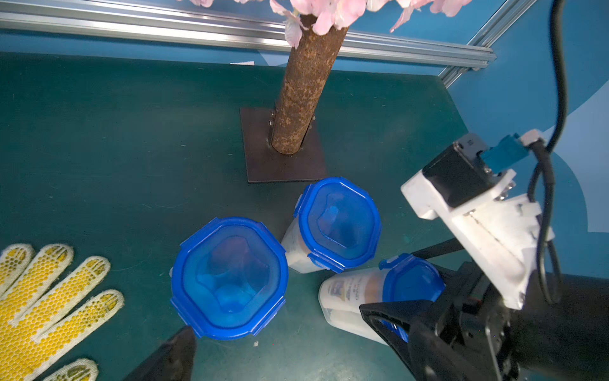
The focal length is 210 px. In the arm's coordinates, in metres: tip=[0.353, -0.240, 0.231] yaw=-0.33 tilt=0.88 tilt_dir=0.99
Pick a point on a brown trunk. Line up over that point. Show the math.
Brown trunk: pixel (306, 85)
Spot straight below the gripper: (271, 316)
Gap right in the image ≈ 0.030 m
Gap up in the image ≈ 0.228 m
Image right, in the arm's axes = (cos(yaw), sin(yaw)) = (cos(-0.33), sin(-0.33)) = (0.946, -0.324)
Image up, in the arm's axes = (-sin(yaw), cos(yaw)) = (0.324, 0.946)
Move = gap right * image right + gap up * image up = 0.030 * (0.946, -0.324) + 0.228 * (0.324, 0.946) = (0.102, 0.206) m
New position = tip + move = (0.353, -0.240) + (0.102, 0.206) = (0.455, -0.034) m
Distance to move = sqrt(0.102^2 + 0.206^2) = 0.230 m
Lined up before moving (within 0.02 m)? 0.230 >= 0.02, so no
